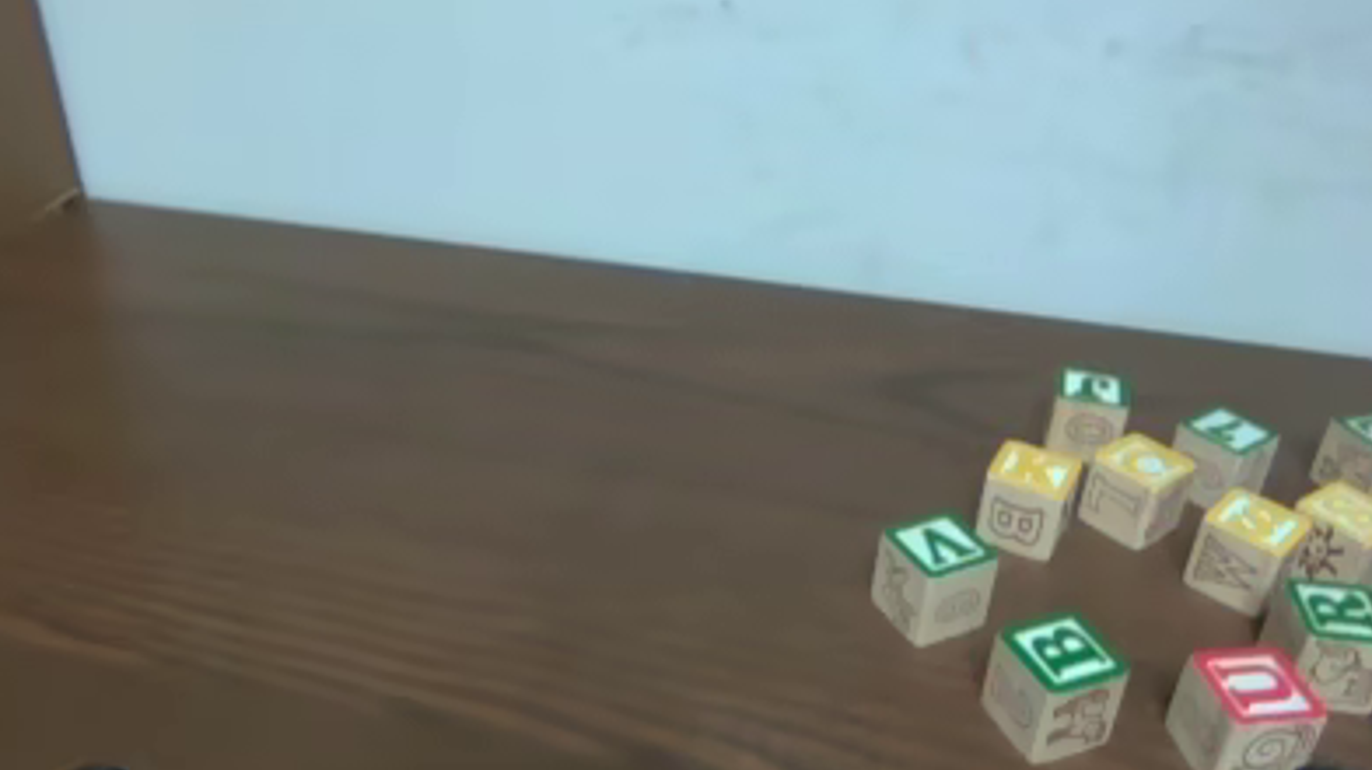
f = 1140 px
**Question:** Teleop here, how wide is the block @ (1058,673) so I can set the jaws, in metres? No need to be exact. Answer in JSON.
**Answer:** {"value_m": 0.04}

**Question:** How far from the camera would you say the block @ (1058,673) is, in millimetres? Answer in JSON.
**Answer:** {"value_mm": 337}

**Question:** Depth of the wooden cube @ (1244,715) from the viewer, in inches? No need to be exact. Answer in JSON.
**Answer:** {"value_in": 13}

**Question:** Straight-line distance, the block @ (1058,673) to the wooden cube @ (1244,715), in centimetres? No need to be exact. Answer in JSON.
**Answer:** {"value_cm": 5}

